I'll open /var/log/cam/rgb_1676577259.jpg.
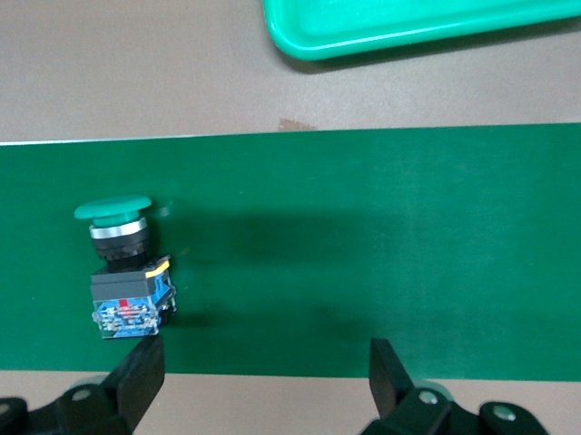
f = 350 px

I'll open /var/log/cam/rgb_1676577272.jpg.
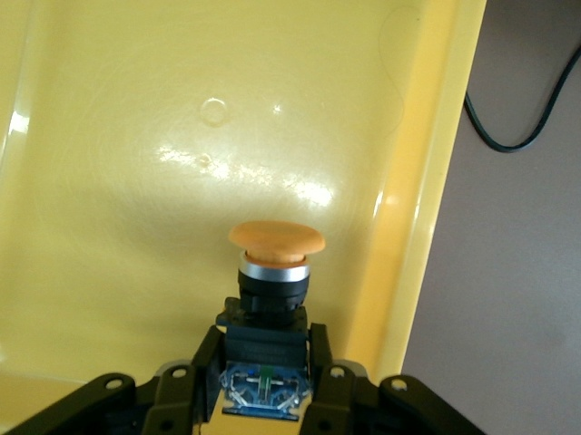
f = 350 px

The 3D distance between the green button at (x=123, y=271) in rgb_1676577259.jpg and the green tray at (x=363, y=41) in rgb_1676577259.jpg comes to 201 millimeters.
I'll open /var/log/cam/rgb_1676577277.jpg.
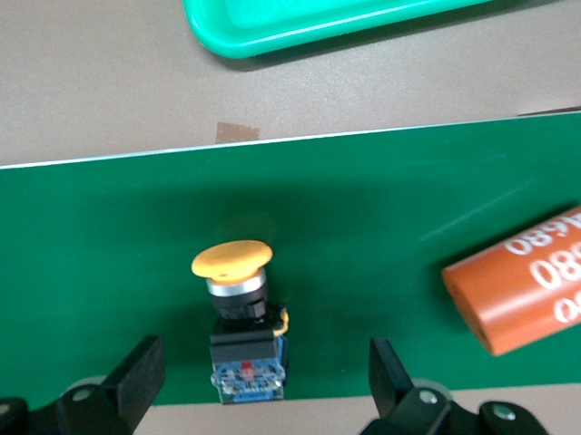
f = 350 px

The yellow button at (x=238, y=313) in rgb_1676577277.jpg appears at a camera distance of 166 millimeters.
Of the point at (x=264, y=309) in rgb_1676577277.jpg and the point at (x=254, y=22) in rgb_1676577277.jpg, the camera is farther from the point at (x=254, y=22) in rgb_1676577277.jpg.
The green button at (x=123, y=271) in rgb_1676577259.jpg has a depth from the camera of 178 millimeters.
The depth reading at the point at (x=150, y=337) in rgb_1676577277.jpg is 143 millimeters.
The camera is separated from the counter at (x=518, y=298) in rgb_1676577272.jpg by 230 millimeters.
